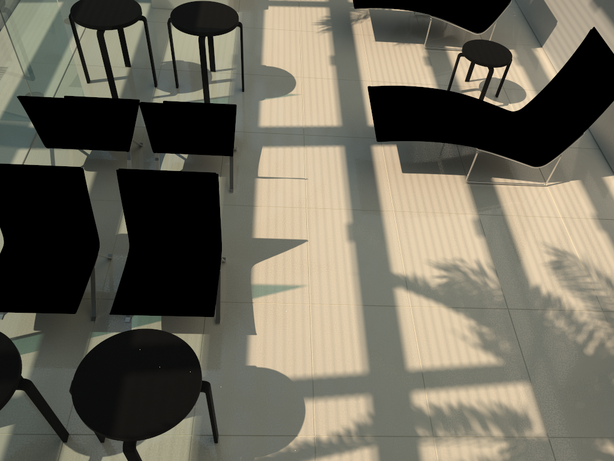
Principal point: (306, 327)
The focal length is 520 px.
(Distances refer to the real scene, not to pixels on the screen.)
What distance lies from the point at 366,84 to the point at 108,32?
3272 millimetres

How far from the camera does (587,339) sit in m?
4.19

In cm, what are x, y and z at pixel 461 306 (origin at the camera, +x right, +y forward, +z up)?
(127, 430, 18)

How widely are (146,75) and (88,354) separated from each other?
434cm

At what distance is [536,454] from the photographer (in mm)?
3580

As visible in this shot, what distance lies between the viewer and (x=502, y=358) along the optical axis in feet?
13.2

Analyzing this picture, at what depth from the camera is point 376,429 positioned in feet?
11.8

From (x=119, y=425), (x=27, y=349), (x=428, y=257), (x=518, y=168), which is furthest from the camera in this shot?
(x=518, y=168)

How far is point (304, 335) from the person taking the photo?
4.02 metres

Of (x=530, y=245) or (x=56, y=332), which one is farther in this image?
(x=530, y=245)

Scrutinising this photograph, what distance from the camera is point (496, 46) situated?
589 centimetres

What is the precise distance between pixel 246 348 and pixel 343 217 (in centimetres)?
168

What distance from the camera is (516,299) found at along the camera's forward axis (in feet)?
14.4

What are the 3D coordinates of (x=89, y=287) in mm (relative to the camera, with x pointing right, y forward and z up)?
(-1724, 4136, 317)

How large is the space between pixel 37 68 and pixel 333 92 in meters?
3.06

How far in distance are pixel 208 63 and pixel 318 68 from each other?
1304mm

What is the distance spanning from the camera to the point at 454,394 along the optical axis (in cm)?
381

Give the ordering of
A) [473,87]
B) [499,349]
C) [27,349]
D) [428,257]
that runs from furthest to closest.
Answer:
[473,87] → [428,257] → [499,349] → [27,349]

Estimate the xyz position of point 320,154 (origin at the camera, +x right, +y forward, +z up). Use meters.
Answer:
(0.14, 5.34, 1.77)

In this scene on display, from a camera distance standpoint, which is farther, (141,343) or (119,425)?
(141,343)

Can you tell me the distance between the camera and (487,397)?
3813mm

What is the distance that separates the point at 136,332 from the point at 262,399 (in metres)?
1.06

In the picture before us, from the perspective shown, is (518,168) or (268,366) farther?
(518,168)
